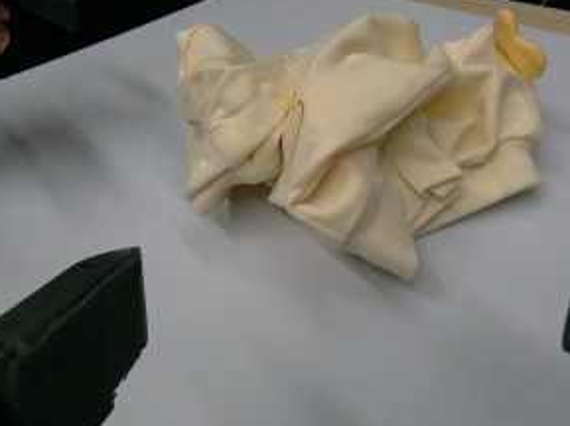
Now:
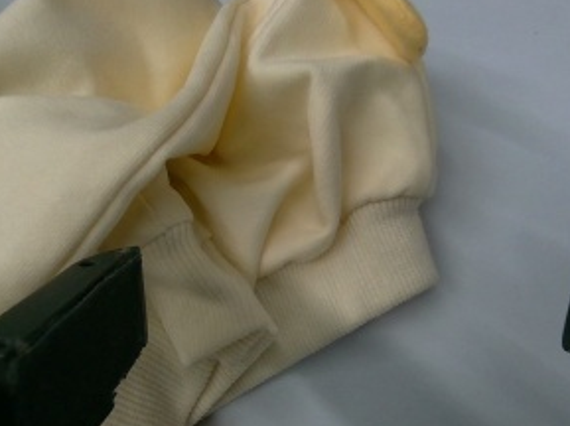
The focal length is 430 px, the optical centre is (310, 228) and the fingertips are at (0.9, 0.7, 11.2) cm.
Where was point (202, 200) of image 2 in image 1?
[430, 121]
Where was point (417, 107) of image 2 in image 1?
[534, 101]
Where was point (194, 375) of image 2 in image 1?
[416, 204]
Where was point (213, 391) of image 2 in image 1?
[424, 216]
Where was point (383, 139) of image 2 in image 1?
[517, 111]
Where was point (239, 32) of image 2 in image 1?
[446, 54]
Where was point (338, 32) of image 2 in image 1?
[497, 61]
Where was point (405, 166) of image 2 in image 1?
[529, 124]
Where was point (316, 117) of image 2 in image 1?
[493, 90]
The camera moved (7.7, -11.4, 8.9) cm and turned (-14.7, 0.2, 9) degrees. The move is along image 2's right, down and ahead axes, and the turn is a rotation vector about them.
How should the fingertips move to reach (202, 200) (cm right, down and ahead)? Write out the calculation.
In image 1: (430, 121)
Lens distortion: small
With the camera's turn undone = (430, 121) rotated by (14.7, -0.2, -9) degrees = (412, -27)
Disparity in y = -27 - 200 = -227 px
Pixels from centre = -27 - 228 = -255 px
Depth = (focal length × move down - pixels from centre × move ahead) / disparity = (430 × (-11.4) - (-255) × 8.9) / (-227) = (-4902 - (-2269.5)) / (-227) = -2632.5 / (-227) = 11.6 cm
Right of the camera = (x - centre x) × depth / focal length = (202 - 310) × 11.6 / 430 = -2.9 cm
Down from the camera = (y - centre y) × depth / focal length = (200 - 228) × 11.6 / 430 = -0.8 cm
From the fingertips = (right, down, depth) - fingertips = (-2.9, -0.8, 11.6) - (0.9, 0.7, 11.2) = (-3.8, -1.5, 0.4) cm
Between the fingers? maybe
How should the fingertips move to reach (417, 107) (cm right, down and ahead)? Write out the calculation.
In image 1: (534, 101)
Lens distortion: small
With the camera's turn undone = (534, 101) rotated by (14.7, -0.2, -9) degrees = (527, -71)
Disparity in y = -71 - 107 = -178 px
Pixels from centre = -71 - 228 = -299 px
Depth = (focal length × move down - pixels from centre × move ahead) / disparity = (430 × (-11.4) - (-299) × 8.9) / (-178) = (-4902 - (-2661.1)) / (-178) = -2240.9 / (-178) = 12.6 cm
Right of the camera = (x - centre x) × depth / focal length = (417 - 310) × 12.6 / 430 = 3.1 cm
Down from the camera = (y - centre y) × depth / focal length = (107 - 228) × 12.6 / 430 = -3.5 cm
From the fingertips = (right, down, depth) - fingertips = (3.1, -3.5, 12.6) - (0.9, 0.7, 11.2) = (2.2, -4.2, 1.4) cm
Between the fingers? no
